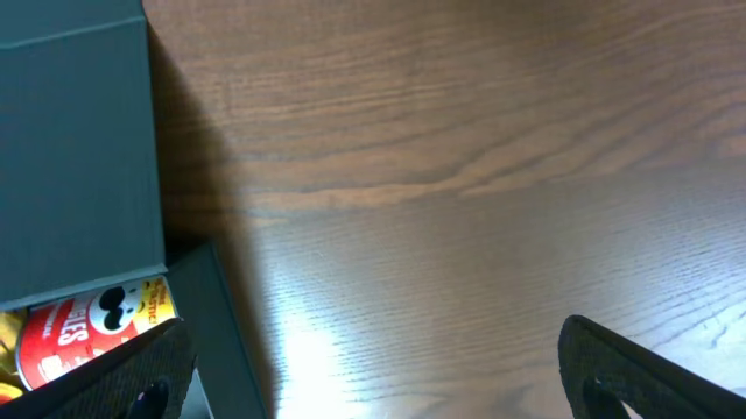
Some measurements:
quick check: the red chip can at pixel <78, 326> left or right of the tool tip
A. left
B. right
A
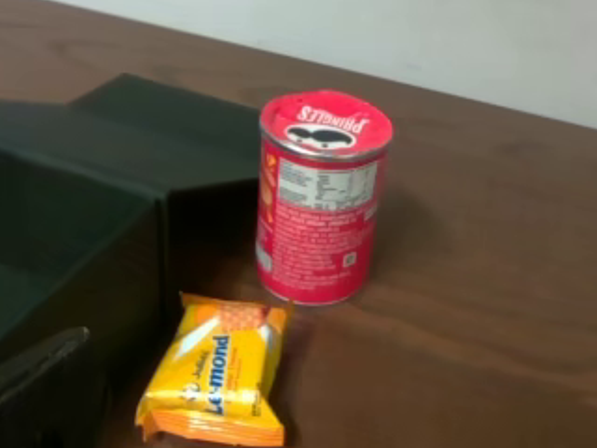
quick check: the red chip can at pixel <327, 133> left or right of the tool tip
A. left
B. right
A
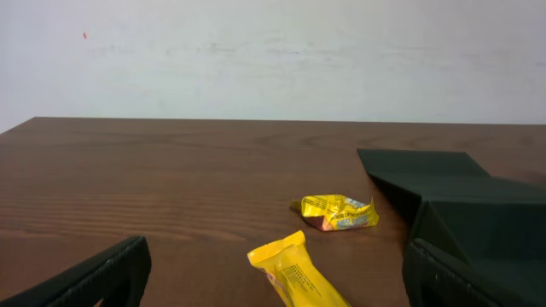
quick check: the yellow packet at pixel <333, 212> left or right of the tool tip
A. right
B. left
A
